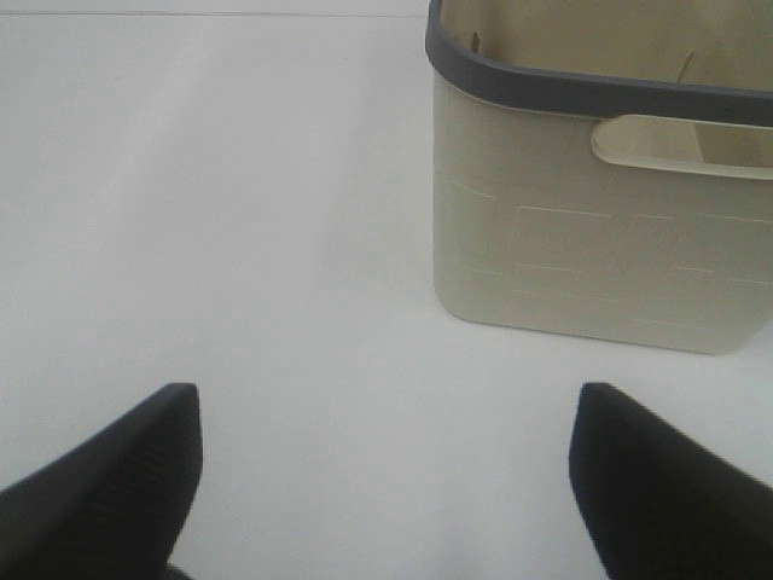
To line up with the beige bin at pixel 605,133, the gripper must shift right.
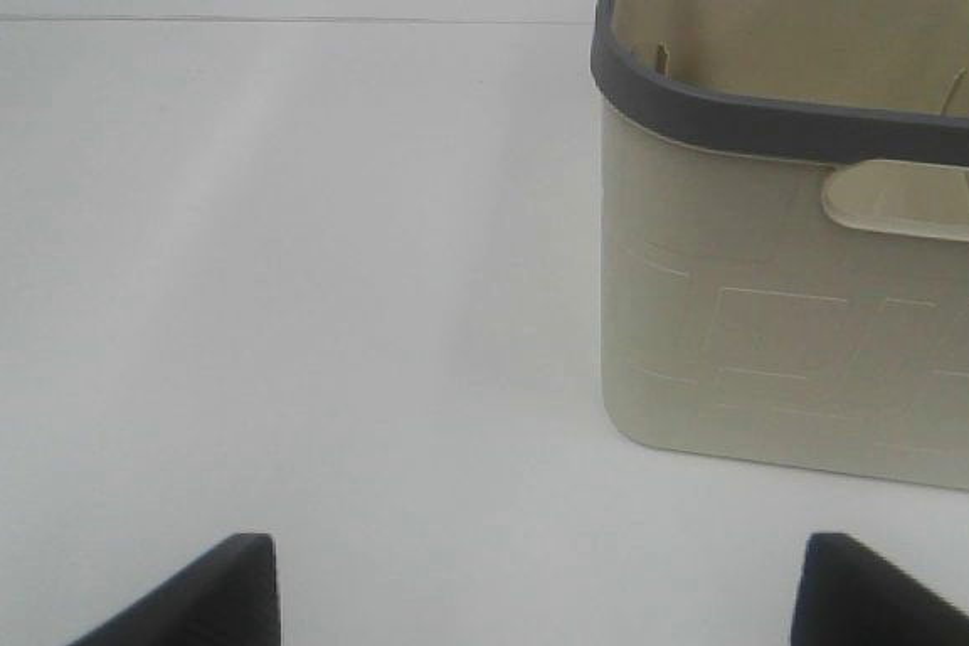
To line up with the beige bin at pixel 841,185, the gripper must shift right.
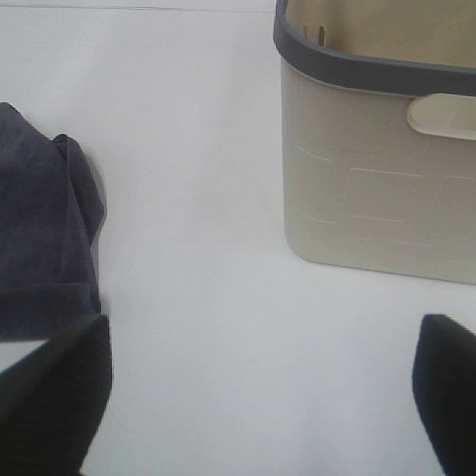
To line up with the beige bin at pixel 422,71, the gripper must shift right.
